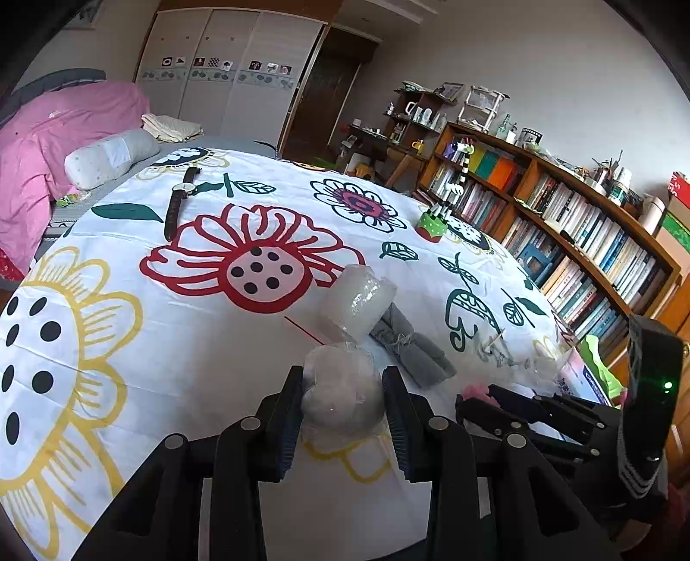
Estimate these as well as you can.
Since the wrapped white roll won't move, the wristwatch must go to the right in the image to meet it.
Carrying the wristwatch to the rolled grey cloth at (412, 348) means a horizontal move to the right in the frame.
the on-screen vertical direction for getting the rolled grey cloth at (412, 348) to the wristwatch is up
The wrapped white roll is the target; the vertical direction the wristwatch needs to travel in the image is down.
